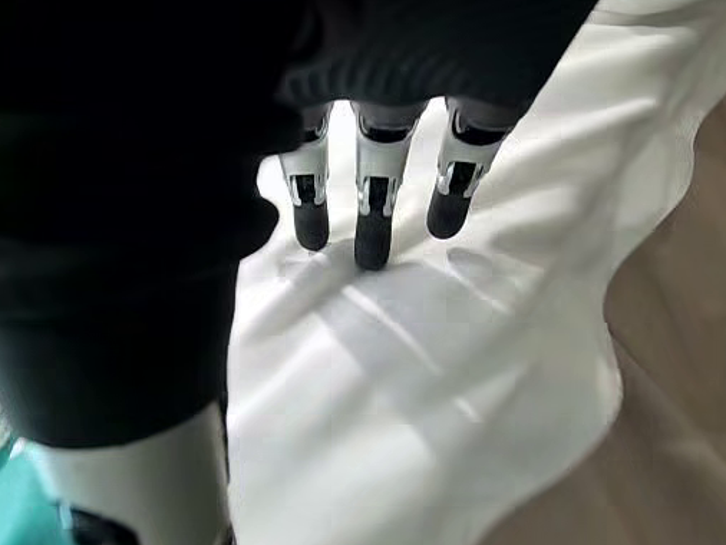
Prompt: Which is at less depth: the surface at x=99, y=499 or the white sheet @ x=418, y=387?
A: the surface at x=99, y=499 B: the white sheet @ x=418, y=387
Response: A

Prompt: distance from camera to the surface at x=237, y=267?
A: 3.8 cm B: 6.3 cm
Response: B

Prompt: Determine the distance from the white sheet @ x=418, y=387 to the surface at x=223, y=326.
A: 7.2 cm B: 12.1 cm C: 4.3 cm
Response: B

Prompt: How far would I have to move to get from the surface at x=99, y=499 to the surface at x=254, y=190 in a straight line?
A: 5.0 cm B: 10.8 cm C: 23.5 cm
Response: A

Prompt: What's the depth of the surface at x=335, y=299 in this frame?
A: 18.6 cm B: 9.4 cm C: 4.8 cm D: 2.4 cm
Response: A

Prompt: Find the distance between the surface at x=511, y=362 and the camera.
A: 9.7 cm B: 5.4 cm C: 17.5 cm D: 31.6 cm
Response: C

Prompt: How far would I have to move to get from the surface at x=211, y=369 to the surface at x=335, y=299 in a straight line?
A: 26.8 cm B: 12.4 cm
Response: B

